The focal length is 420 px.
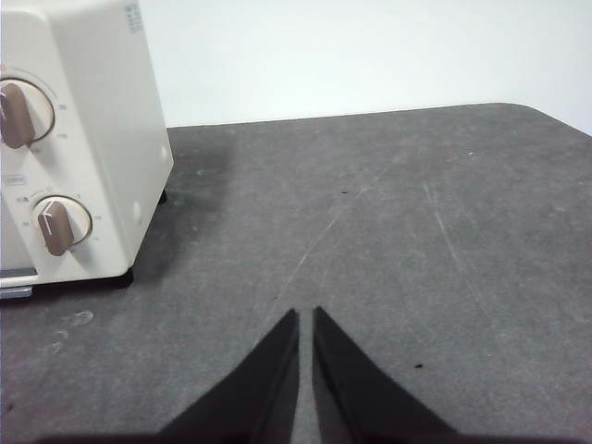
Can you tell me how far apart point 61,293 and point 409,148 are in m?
0.450

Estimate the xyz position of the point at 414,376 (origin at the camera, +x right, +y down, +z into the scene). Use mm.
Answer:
(68, 96, 257)

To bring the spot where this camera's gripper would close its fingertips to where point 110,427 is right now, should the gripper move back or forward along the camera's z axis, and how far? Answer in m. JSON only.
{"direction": "forward", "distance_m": 0.112}

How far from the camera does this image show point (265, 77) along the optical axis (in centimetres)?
67.3

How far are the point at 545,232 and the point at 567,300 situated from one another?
96 mm

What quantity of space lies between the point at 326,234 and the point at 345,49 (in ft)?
1.274

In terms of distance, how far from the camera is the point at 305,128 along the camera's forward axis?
0.673 meters

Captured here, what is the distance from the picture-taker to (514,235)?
1.268ft

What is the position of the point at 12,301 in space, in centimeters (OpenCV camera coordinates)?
(-23.0, 6.4, 33.0)

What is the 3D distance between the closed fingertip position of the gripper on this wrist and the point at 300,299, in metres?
0.201

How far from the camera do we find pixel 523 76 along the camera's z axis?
704 millimetres

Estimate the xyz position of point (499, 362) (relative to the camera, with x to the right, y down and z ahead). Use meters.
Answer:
(0.124, 0.089, 0.265)

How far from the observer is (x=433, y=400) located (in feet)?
0.799

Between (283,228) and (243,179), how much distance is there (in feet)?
0.412

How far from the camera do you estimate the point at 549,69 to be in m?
0.702

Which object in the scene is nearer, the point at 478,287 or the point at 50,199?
the point at 50,199

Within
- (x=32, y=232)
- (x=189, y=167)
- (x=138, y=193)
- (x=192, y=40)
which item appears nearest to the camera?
(x=32, y=232)

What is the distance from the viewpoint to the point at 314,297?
1.059 ft

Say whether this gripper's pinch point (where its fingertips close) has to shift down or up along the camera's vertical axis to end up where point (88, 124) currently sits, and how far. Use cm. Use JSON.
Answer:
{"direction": "up", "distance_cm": 8.9}

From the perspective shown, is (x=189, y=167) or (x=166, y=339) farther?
(x=189, y=167)

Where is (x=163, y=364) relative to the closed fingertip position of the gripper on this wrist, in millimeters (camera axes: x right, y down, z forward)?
(-92, 64, 149)

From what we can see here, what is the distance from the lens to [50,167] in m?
0.262

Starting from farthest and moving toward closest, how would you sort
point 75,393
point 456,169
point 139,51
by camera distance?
1. point 456,169
2. point 139,51
3. point 75,393

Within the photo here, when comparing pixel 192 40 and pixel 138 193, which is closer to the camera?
pixel 138 193

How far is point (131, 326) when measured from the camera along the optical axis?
30.2cm

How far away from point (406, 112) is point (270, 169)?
315 millimetres

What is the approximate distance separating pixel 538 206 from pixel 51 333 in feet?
1.477
